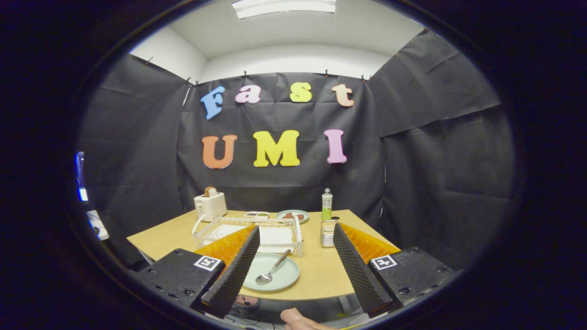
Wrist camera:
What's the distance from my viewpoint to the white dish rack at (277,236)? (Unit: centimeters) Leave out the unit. 57.4
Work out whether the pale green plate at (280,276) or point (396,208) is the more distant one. point (396,208)
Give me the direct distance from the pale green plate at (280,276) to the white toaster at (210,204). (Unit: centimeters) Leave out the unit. 59.8
